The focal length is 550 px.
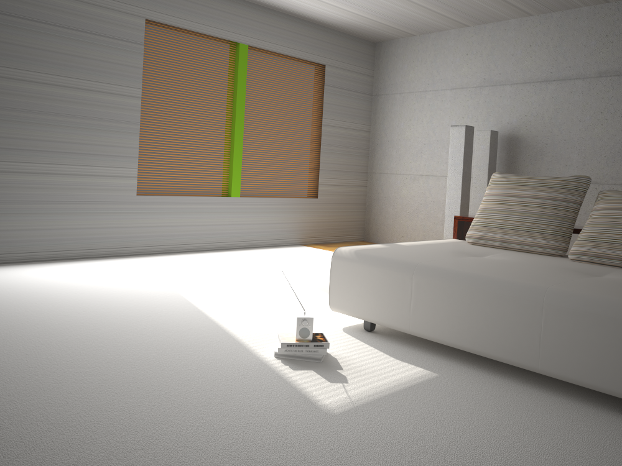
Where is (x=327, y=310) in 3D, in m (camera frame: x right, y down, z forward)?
(0.12, 0.57, 4.16)

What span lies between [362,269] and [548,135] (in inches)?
166

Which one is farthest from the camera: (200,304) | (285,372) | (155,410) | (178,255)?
(178,255)

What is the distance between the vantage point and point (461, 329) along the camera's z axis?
306cm

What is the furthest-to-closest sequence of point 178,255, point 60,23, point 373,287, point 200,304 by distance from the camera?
1. point 178,255
2. point 60,23
3. point 200,304
4. point 373,287

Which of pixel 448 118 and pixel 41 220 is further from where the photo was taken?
pixel 448 118

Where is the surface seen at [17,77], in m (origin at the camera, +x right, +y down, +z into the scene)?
(-2.74, -1.46, 5.05)

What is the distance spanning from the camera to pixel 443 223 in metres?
7.71

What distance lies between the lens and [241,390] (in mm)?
2580

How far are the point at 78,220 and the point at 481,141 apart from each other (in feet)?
15.8

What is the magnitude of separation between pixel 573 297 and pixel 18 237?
480 cm

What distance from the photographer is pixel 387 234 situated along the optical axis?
8.44 m

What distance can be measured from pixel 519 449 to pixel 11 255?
15.7 ft

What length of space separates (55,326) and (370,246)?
208cm

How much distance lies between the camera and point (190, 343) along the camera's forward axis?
3.20 metres

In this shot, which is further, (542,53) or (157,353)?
(542,53)

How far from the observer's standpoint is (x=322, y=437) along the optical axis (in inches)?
85.9

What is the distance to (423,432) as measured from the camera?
227 centimetres

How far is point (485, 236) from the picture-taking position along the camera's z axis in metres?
4.29

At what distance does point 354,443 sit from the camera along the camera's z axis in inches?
84.6

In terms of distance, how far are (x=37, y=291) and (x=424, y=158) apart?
17.9ft

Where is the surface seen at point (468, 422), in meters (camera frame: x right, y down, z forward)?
(0.66, 0.80, 2.38)

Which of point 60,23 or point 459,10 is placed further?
point 459,10
